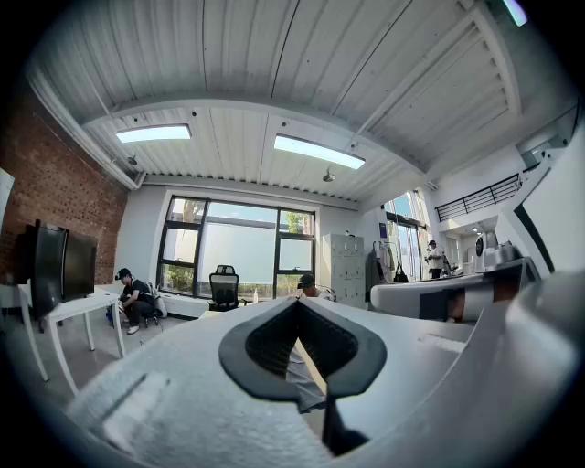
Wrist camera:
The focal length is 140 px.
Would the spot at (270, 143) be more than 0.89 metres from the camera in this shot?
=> Yes
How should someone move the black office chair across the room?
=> Hold it by the backrest and push it slowly, keeping clear of people and furniture.
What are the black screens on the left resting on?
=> They are on a white table.
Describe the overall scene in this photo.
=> This is a wide-angle view of a bright indoor workspace with a pale ribbed ceiling, lit ceiling lights and a brick wall on the left. Large dark-framed windows fill much of the back wall, and there are people, tables and lockers around the room. A dark gripper-like part sits in the foreground over a pale surface.
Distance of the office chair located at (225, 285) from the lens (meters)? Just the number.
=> 2.03
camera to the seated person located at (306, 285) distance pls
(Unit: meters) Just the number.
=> 1.58
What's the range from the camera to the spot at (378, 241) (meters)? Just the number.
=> 3.18
